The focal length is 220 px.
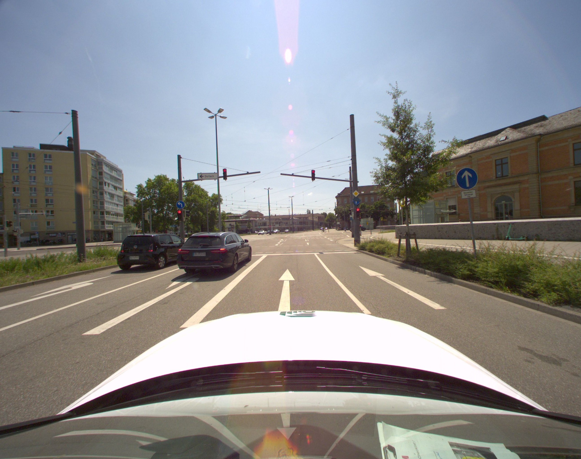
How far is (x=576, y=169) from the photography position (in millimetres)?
23218

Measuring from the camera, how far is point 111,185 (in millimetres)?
64890

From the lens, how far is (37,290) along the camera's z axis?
19.9 feet

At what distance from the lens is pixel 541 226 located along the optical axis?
1322cm

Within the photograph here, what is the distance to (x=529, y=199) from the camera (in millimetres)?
25846

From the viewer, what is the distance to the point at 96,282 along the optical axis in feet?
22.4

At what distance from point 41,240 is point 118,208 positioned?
1899cm

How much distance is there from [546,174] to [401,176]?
2953cm

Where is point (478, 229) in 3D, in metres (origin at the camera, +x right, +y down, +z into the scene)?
(13.77, 0.11, 16.26)

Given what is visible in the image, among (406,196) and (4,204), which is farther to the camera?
(4,204)

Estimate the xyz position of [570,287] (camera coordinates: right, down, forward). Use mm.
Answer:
(4820, 1022, 3800)

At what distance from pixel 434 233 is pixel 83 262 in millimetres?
24212

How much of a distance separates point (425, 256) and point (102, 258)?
13.7 m

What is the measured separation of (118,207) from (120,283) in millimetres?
79739

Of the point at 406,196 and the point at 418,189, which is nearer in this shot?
the point at 418,189

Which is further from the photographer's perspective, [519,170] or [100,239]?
[100,239]

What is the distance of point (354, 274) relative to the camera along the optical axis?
7.30m

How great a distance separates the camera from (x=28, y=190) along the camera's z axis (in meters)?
51.7

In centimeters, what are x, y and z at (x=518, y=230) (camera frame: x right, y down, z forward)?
(1463, 11, 1422)

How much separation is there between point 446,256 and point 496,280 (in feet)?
5.90

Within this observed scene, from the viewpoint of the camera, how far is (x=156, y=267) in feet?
28.8

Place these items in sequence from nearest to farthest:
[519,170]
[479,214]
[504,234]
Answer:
[504,234], [519,170], [479,214]

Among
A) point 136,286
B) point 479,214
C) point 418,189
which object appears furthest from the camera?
point 479,214
